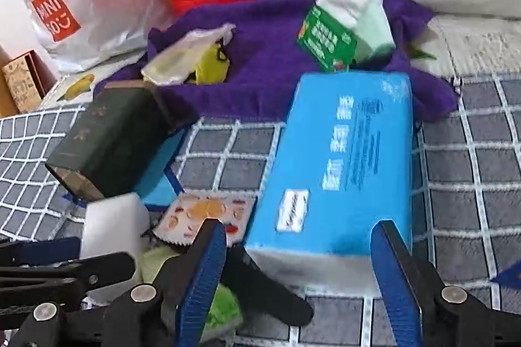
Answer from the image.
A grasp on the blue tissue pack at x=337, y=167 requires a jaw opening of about 0.08 metres.
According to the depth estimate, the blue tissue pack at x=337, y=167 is 0.20 metres from the camera.
